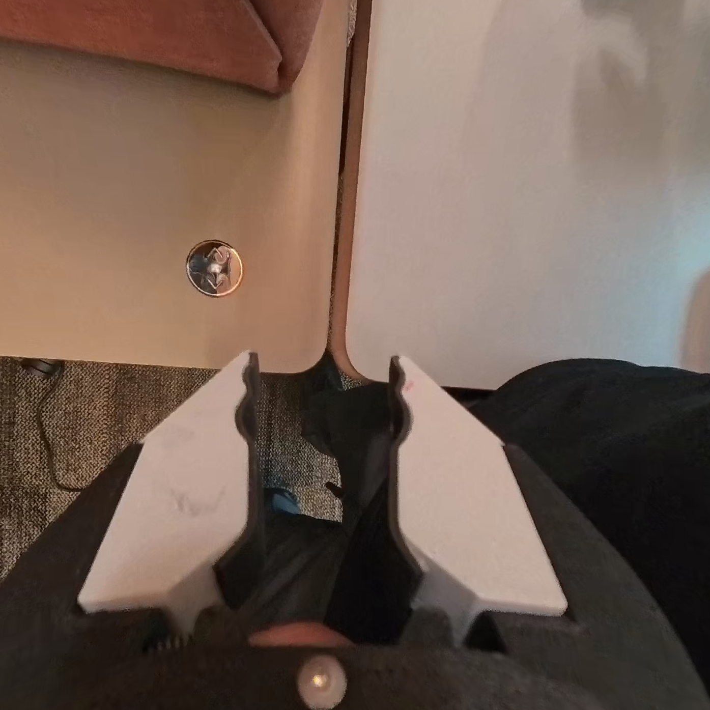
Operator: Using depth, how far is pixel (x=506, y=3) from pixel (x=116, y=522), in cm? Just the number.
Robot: 35.3
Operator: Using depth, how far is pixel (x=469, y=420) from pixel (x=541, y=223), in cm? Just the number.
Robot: 23.6
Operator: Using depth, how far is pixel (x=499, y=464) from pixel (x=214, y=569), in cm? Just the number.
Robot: 6.1
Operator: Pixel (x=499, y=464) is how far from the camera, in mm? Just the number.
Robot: 88
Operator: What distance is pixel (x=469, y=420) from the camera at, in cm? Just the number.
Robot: 10.2
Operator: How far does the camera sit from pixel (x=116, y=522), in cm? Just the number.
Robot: 6.8
